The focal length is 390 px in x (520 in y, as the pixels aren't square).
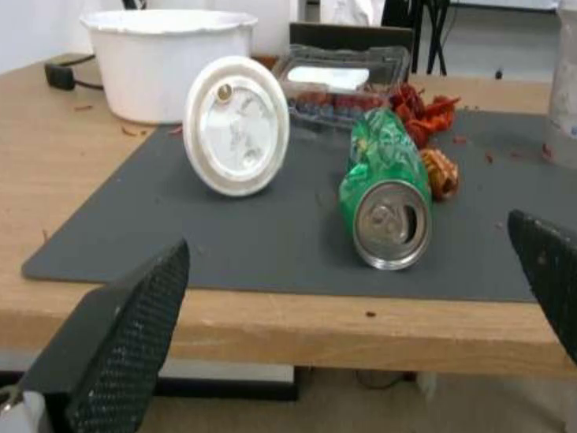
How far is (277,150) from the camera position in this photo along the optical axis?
0.343m

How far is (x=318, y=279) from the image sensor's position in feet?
0.859

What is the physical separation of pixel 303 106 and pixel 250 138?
20.2 centimetres

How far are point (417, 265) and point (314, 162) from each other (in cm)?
17.1

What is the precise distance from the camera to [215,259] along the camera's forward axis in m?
0.281

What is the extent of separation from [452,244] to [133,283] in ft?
0.856

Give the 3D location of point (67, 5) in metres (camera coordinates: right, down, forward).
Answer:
(-0.459, -0.329, 0.815)

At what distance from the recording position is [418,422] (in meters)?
1.116

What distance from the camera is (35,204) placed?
0.344 metres

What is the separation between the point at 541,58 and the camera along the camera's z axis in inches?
101.15

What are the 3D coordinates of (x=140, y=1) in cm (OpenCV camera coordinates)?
(-25.5, -27.9, 67.2)

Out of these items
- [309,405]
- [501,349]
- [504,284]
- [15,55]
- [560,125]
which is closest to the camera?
[501,349]

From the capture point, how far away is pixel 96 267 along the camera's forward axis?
274 millimetres

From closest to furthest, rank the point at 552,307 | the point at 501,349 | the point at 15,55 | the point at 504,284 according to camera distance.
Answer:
the point at 552,307, the point at 501,349, the point at 504,284, the point at 15,55

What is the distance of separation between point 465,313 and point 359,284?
0.069 metres

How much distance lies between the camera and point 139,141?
460 millimetres

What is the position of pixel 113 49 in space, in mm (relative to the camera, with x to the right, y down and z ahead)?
(-207, -149, 463)

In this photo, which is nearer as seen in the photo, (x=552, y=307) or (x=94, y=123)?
(x=552, y=307)

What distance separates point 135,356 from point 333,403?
116.0 cm

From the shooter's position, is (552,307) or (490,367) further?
(490,367)

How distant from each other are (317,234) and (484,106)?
455mm

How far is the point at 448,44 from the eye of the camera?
2585mm

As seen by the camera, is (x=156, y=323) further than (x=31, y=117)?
No
